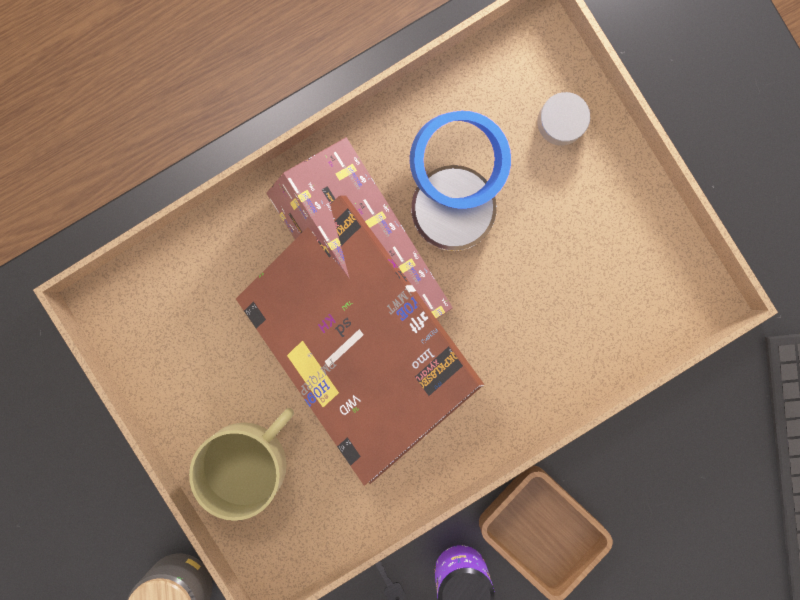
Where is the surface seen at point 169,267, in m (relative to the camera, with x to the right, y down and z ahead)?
(-0.234, -0.033, 1.518)

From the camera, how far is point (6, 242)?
2.29 meters

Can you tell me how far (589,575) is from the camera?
1521mm

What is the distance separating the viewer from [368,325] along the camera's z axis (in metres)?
1.41

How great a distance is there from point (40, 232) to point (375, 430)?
41.19 inches

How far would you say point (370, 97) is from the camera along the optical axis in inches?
59.60

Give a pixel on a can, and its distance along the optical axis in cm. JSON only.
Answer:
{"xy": [462, 575], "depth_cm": 138.7}

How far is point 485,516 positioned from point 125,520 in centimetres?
36.6

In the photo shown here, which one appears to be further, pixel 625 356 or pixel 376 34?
pixel 376 34

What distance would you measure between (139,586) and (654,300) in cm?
58.1

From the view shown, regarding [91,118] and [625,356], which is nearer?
[625,356]

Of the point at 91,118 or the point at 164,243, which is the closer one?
the point at 164,243

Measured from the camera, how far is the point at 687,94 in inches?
59.86

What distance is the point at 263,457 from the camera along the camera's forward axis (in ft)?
4.97

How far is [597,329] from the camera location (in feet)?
4.98

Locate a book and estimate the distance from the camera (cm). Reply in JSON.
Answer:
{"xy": [359, 344], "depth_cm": 141.8}

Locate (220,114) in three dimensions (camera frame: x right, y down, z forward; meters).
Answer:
(-0.275, -0.284, 2.286)

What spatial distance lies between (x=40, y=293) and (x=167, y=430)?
19.2cm

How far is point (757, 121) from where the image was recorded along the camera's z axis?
4.989 ft
